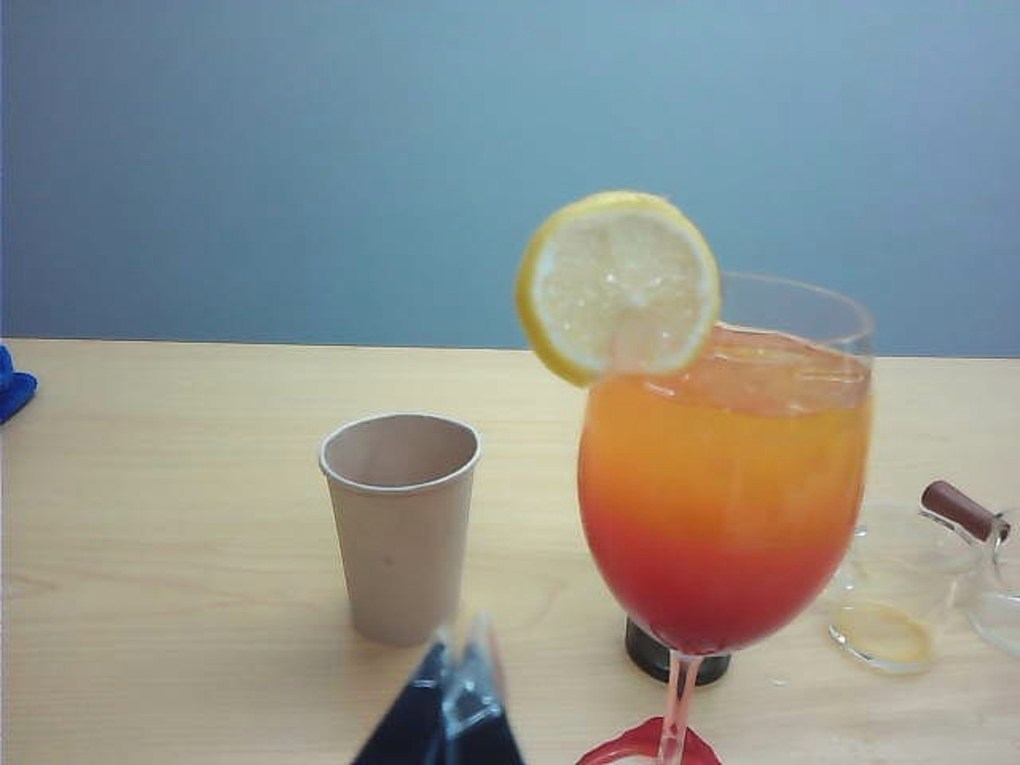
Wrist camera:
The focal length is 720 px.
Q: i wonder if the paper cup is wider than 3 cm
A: yes
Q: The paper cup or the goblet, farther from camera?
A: the paper cup
